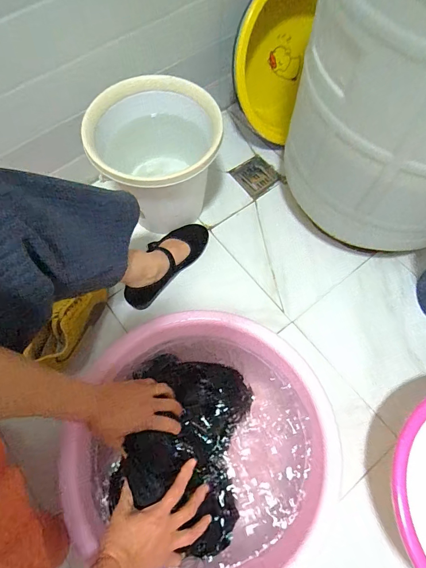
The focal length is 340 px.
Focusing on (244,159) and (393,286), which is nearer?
(393,286)

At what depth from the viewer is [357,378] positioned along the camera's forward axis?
688 mm

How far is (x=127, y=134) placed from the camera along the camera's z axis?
722mm

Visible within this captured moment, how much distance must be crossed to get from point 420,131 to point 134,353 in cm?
55.3

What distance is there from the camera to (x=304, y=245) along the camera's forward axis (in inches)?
32.35

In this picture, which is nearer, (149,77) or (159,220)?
(149,77)

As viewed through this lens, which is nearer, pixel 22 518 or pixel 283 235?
pixel 22 518

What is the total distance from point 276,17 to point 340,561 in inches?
44.03

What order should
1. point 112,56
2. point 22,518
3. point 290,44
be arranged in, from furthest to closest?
point 290,44
point 112,56
point 22,518

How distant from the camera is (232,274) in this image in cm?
78.2

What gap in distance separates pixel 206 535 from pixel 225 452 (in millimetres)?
119

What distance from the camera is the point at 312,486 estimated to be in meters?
0.53

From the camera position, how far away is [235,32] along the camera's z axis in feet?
2.51

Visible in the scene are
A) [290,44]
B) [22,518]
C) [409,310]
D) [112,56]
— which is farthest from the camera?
[290,44]

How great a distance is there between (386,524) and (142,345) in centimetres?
53.2

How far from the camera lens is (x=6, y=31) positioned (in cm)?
51.6

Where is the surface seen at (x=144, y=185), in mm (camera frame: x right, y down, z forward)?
(-116, -169, 575)

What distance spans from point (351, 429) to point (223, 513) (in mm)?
287

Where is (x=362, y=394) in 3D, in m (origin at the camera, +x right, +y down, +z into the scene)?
(0.298, 0.220, 0.672)

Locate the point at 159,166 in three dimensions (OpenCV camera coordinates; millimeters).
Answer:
(-124, -273, 779)

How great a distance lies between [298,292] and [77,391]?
0.52m

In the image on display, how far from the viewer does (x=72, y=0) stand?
0.54 m

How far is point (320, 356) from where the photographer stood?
710 mm
